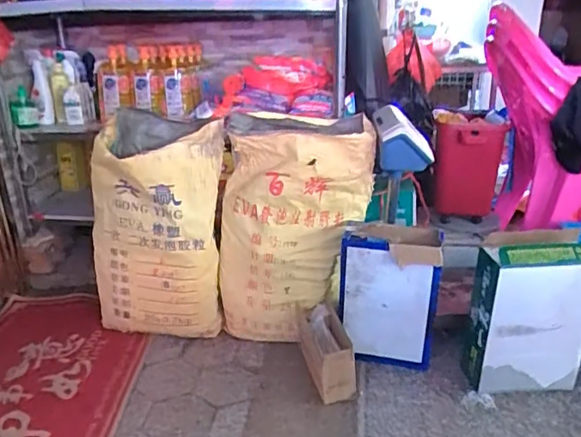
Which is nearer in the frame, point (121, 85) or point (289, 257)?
point (289, 257)

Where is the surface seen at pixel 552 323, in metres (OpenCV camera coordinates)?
(0.660, 0.263, 1.342)

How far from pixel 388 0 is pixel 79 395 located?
198.4 centimetres

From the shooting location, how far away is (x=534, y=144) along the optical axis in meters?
1.912

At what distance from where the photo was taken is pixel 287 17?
1620 millimetres

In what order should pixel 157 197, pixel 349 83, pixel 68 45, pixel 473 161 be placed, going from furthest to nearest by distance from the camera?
pixel 68 45 > pixel 473 161 > pixel 349 83 > pixel 157 197

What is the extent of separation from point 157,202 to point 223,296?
1.279ft

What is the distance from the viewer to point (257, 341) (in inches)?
66.27

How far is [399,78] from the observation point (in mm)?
2156

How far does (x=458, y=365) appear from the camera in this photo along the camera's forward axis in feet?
5.127

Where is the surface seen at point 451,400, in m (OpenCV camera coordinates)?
(0.450, 0.508, 1.487)

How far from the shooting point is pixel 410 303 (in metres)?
1.475

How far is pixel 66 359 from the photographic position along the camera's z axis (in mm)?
1634

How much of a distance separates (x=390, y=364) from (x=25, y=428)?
1005mm

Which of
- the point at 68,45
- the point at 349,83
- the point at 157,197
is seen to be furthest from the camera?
the point at 68,45

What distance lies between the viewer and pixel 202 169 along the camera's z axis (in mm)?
1504

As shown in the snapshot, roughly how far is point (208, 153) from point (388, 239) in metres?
0.554

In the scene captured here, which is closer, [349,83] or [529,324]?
[529,324]

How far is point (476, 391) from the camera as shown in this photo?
4.786ft

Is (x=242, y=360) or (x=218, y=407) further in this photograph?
(x=242, y=360)

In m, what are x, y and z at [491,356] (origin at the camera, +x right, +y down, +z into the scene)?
(0.531, 0.365, 1.409)

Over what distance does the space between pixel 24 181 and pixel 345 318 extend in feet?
4.167

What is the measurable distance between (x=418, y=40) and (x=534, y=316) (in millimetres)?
1416
